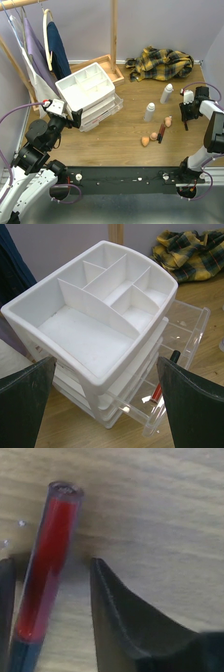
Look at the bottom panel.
1. Looking at this photo, what's the depth of pixel (73, 612)? Give it in m.
The depth is 0.168 m.
2. Need the closer of pixel (174, 521) and pixel (10, 601) to the camera.
That's pixel (10, 601).
3. please estimate depth for pixel (186, 476)
Give it in m.
The camera is 0.141 m from pixel (186, 476).
4. How far is pixel (27, 527) from me, looking through this camera? Give it in m.
0.142 m, roughly.
5. How far is pixel (144, 455) from me, looking through this camera? Give it in m.
Somewhere near 0.134 m.
6. does the camera sit more than 0.1 m from pixel (141, 481)
yep
